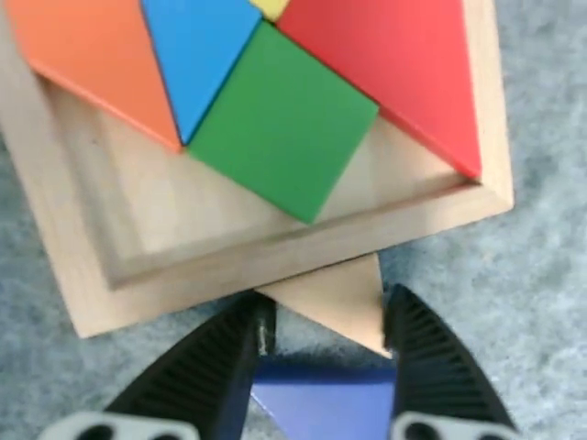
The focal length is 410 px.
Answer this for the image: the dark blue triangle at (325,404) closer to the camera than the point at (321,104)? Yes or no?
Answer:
no
